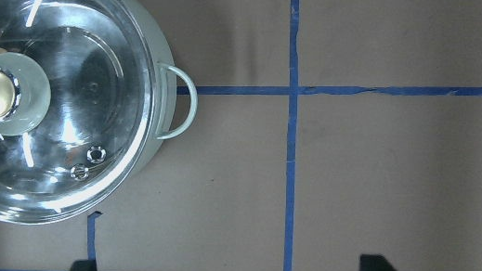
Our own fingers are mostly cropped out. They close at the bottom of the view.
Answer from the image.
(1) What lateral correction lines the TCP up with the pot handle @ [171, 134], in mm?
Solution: left: 33
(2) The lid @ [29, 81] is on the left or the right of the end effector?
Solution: left
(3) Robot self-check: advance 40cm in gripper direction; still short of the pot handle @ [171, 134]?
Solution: Nope.
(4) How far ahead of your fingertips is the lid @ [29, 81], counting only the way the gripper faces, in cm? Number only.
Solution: 20.3
